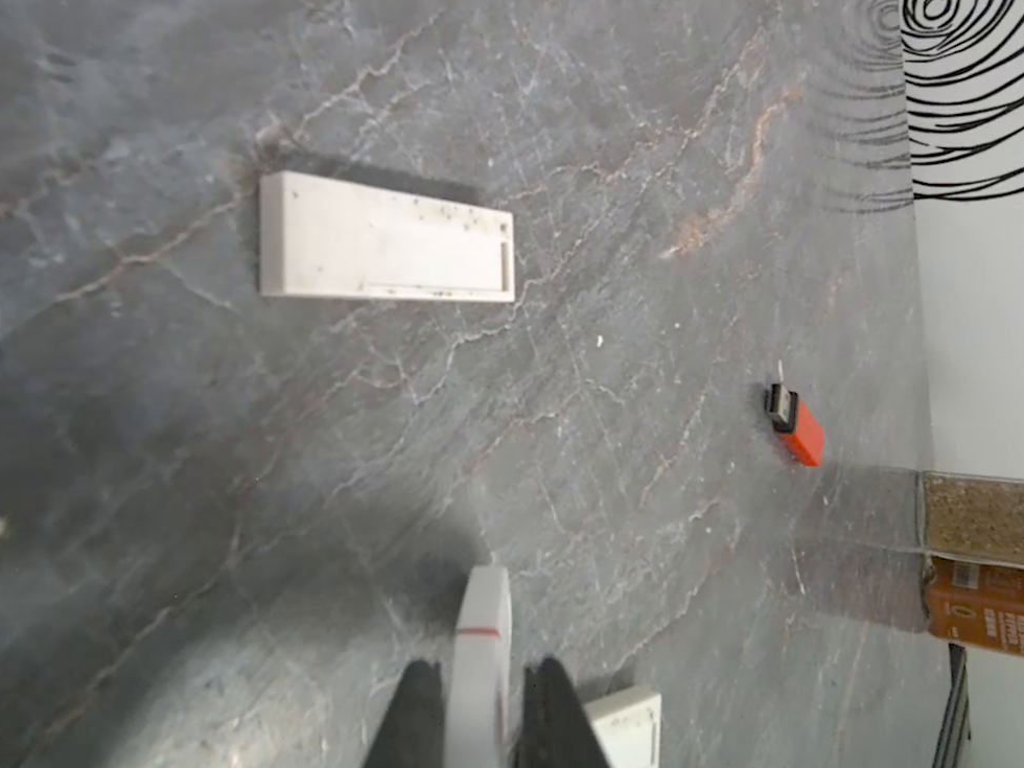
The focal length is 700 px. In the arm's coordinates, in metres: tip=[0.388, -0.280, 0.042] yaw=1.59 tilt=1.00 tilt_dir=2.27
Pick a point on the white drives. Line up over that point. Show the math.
White drives: at (386, 238)
Where the gripper would land: (476, 686)
Offset right in the image ≈ 0.005 m, after correcting for the viewing angle (in raw pixels, the point is left of the landing spot)
Offset up in the image ≈ 0.061 m
Image right, in the arm's axes = (cos(yaw), sin(yaw)) = (cos(1.59), sin(1.59)) = (-0.019, 1.000)
Image up, in the arm's axes = (-sin(yaw), cos(yaw)) = (-1.000, -0.019)
Move = offset right * image right + offset up * image up = 0.005 * (-0.019, 1.000) + 0.061 * (-1.000, -0.019) = (-0.061, 0.004) m
New position = tip + move = (0.388, -0.280) + (-0.061, 0.004) = (0.327, -0.276) m
Distance to move = sqrt((-0.061)^2 + 0.004^2) = 0.061 m
Already lined up (within 0.02 m)? 0.061 >= 0.02, so no
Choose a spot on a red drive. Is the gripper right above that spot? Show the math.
Red drive: at (796, 426)
Where the gripper would land: (476, 686)
Offset right in the image ≈ 0.222 m
Offset up in the image ≈ 0.016 m
Image right, in the arm's axes = (cos(yaw), sin(yaw)) = (cos(1.59), sin(1.59)) = (-0.019, 1.000)
Image up, in the arm's axes = (-sin(yaw), cos(yaw)) = (-1.000, -0.019)
Move = offset right * image right + offset up * image up = 0.222 * (-0.019, 1.000) + 0.016 * (-1.000, -0.019) = (-0.020, 0.222) m
New position = tip + move = (0.388, -0.280) + (-0.020, 0.222) = (0.368, -0.058) m
Distance to move = sqrt((-0.020)^2 + 0.222^2) = 0.223 m
Lined up (within 0.02 m)? 0.223 >= 0.02, so no
